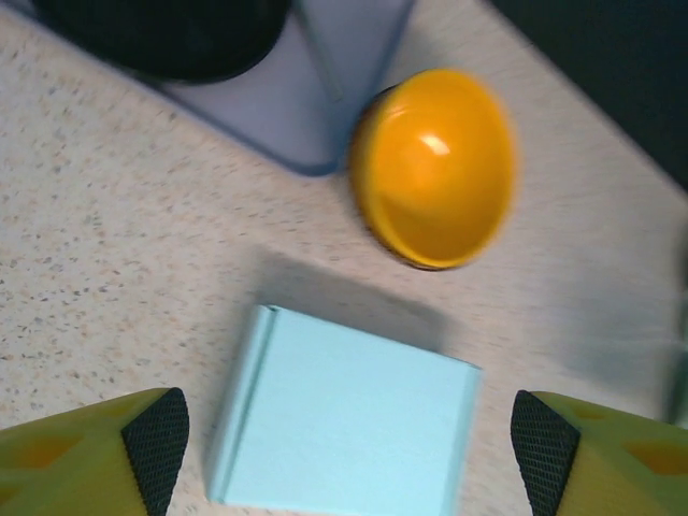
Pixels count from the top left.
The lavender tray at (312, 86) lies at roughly 11.4 inches from the camera.
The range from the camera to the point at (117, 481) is 2.7 inches.
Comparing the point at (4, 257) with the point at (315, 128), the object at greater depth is the point at (315, 128).
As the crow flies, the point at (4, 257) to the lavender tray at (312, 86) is 8.2 inches.
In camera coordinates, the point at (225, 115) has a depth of 10.3 inches.
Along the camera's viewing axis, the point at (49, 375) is 8.5 inches out.
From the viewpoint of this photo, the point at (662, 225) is 18.0 inches away.
